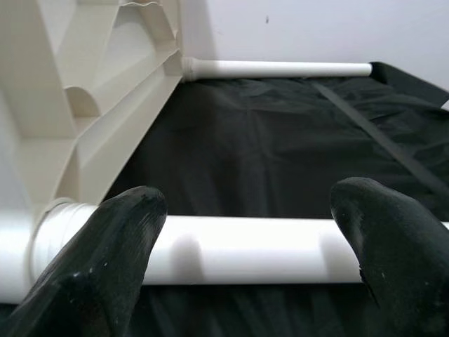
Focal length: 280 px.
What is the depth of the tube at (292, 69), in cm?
50.0
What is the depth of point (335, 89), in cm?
45.4
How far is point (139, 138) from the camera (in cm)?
28.0
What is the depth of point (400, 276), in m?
0.065
